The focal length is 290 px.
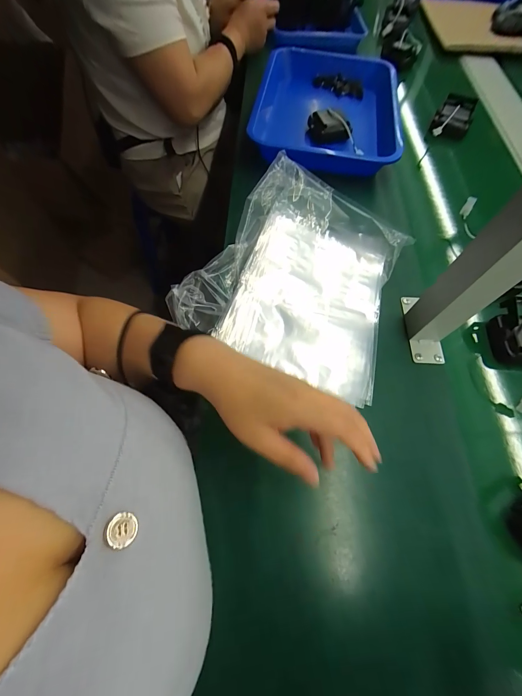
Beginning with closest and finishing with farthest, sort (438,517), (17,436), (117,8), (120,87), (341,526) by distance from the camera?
(17,436)
(341,526)
(438,517)
(117,8)
(120,87)

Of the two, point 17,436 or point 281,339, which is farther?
point 281,339

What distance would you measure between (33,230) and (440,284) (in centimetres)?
162.9

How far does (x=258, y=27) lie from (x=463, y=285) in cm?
75.1

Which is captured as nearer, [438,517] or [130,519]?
[130,519]

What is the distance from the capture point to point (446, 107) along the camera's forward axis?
0.613 m

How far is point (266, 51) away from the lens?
69.9 centimetres

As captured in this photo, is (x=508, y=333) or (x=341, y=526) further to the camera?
(x=508, y=333)

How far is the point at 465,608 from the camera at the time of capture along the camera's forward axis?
29.1 centimetres

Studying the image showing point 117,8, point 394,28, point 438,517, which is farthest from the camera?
point 394,28

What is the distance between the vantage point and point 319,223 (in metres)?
0.447

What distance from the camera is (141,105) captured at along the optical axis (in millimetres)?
618

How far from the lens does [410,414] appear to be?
382 mm

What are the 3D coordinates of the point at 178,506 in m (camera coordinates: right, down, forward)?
(-0.058, 0.111, 0.200)

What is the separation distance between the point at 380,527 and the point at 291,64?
3.033 ft

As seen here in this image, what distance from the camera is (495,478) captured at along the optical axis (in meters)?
0.342

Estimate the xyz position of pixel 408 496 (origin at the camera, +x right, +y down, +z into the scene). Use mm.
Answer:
(189, 190, 365)

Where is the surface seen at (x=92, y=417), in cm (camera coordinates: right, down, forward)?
(-10.7, 4.4, 18.1)

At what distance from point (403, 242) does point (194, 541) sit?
1.452 feet

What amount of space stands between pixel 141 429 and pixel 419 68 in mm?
2504

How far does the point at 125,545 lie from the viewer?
161 mm

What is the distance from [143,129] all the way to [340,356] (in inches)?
28.28

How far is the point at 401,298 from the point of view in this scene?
40.4 centimetres
